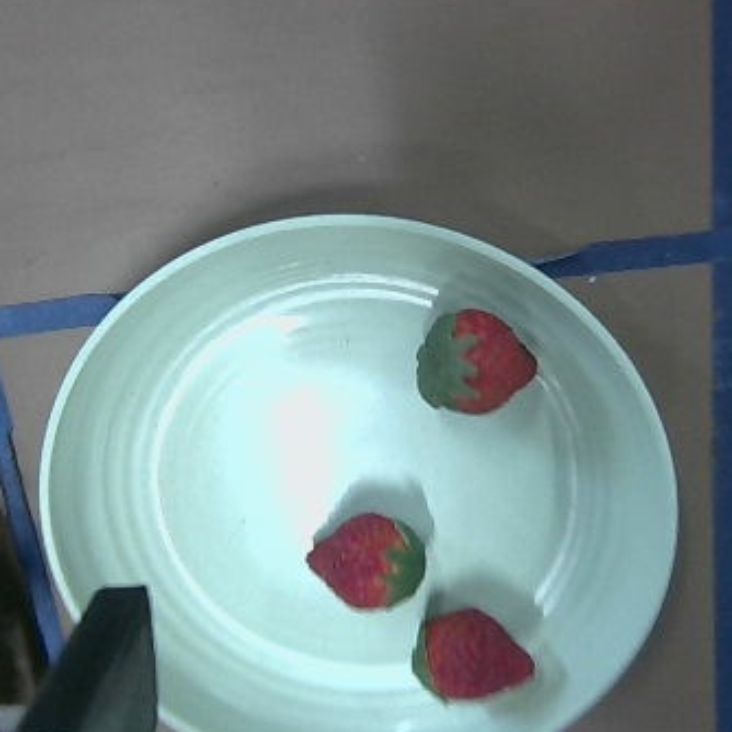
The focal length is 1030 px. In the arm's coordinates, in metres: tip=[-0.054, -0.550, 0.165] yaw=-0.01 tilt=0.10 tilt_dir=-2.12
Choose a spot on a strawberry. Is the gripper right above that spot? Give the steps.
Strawberry: at (472, 358)
Spot straight below the gripper: (462, 352)
Offset right in the picture ≈ 0.002 m
Offset up in the picture ≈ -0.001 m
Picture right, in the arm's axes = (cos(yaw), sin(yaw)) = (cos(-0.01), sin(-0.01)) = (1.000, -0.010)
Picture up, in the arm's axes = (-sin(yaw), cos(yaw)) = (0.010, 1.000)
Move = offset right * picture right + offset up * picture up = 0.002 * (1.000, -0.010) + (-0.001) * (0.010, 1.000) = (0.002, -0.001) m
New position = tip + move = (-0.054, -0.550) + (0.002, -0.001) = (-0.052, -0.551) m
Distance to move = sqrt(0.002^2 + (-0.001)^2) = 0.002 m
Lined up (within 0.02 m)? 0.002 < 0.02, so yes
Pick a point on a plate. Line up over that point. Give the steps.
Plate: at (239, 410)
Spot straight below the gripper: (462, 352)
Offset right in the picture ≈ -0.071 m
Offset up in the picture ≈ -0.029 m
Picture right, in the arm's axes = (cos(yaw), sin(yaw)) = (cos(-0.01), sin(-0.01)) = (1.000, -0.010)
Picture up, in the arm's axes = (-sin(yaw), cos(yaw)) = (0.010, 1.000)
Move = offset right * picture right + offset up * picture up = -0.071 * (1.000, -0.010) + (-0.029) * (0.010, 1.000) = (-0.071, -0.028) m
New position = tip + move = (-0.054, -0.550) + (-0.071, -0.028) = (-0.125, -0.578) m
Distance to move = sqrt((-0.071)^2 + (-0.028)^2) = 0.076 m
Already lined up (within 0.02 m)? 0.076 >= 0.02, so no
